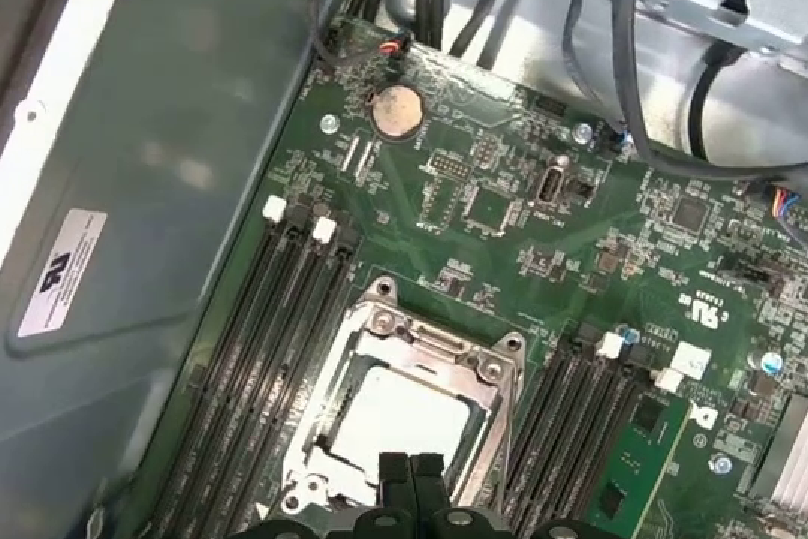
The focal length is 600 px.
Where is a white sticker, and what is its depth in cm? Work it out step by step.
Position in the image: (75, 243)
Edges: (38, 332), (87, 210)
Size in pixels = sqrt((87 - 38)^2 + (332 - 210)^2) = 131 px
True size: about 3.0 cm
Distance from the camera = focal length * true size / size in pixels = 600 * 3.0 / 131 = 13.7 cm
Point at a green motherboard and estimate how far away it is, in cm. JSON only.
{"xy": [510, 214], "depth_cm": 23.6}
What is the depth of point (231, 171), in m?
0.210
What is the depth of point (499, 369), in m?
0.227
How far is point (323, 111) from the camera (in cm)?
24.0
